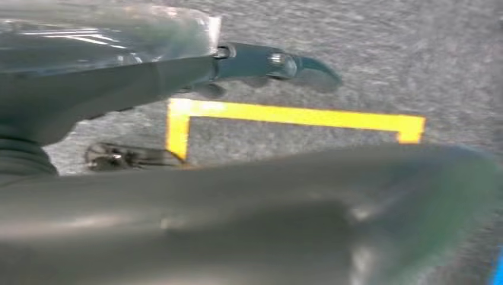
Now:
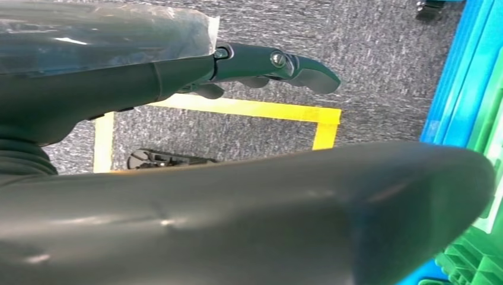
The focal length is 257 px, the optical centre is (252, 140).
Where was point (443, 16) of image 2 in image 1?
out of view
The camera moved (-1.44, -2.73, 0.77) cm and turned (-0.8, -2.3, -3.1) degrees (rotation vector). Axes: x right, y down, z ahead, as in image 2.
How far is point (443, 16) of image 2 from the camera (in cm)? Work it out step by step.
In image 1: out of view, so can't triangulate
Depth ~ 17.8 cm
